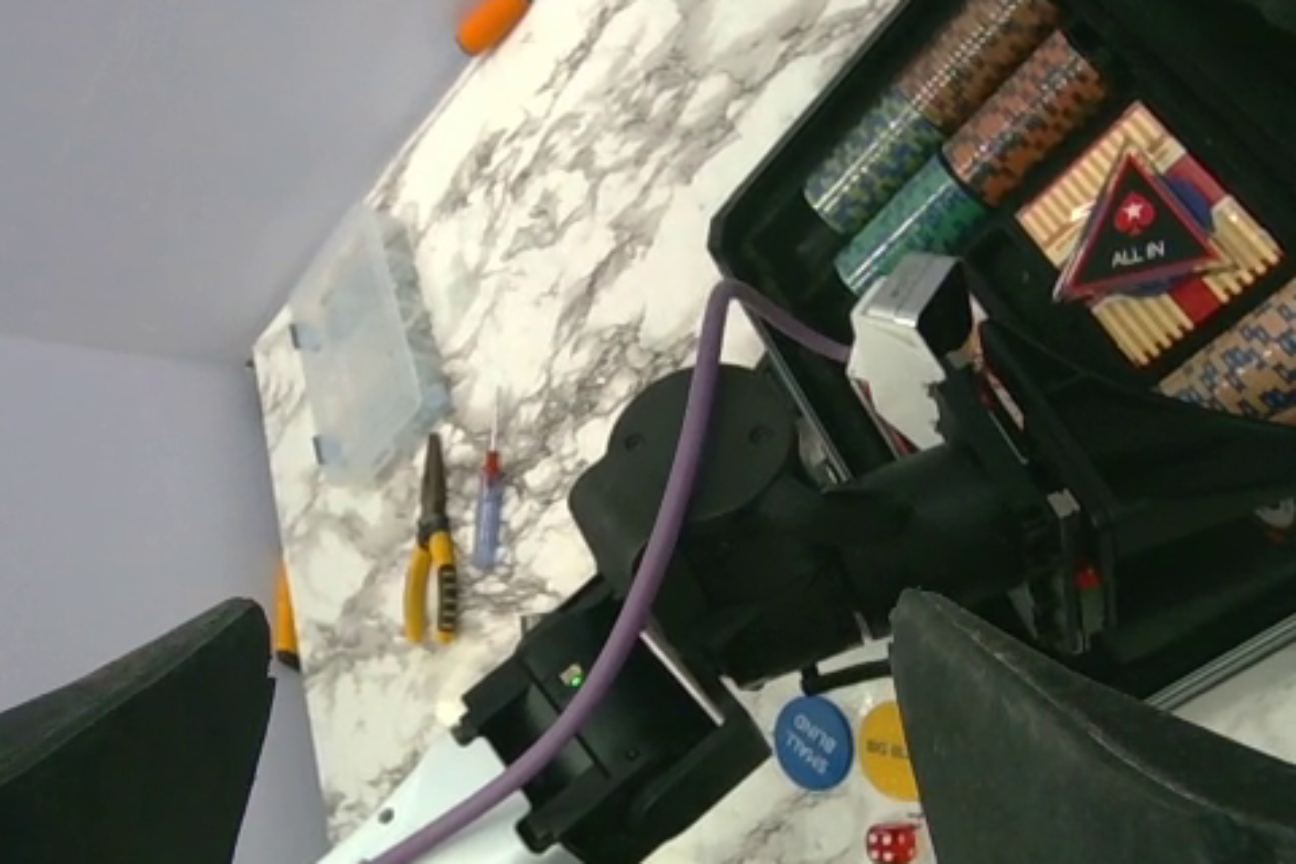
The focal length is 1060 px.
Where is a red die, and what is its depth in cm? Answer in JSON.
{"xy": [892, 843], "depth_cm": 50.4}
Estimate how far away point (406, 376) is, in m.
0.827
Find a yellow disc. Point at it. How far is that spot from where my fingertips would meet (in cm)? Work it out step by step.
Where the fingertips would meet: pixel (579, 624), depth ≈ 14.9 cm
Yellow disc: pixel (878, 735), depth ≈ 52.7 cm
Ahead = object depth − fingertip depth = 52.7 − 14.9 = 37.8 cm
Right of the fingertips ≈ 13.4 cm
Down from the fingertips ≈ 10.5 cm
Straight-line distance = √(ahead² + right² + down²) = √(37.8² + 13.4² + 10.5²) = 41.5 cm
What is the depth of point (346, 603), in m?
0.923
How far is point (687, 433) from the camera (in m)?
0.305
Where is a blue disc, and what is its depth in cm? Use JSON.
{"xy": [814, 733], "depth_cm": 55.4}
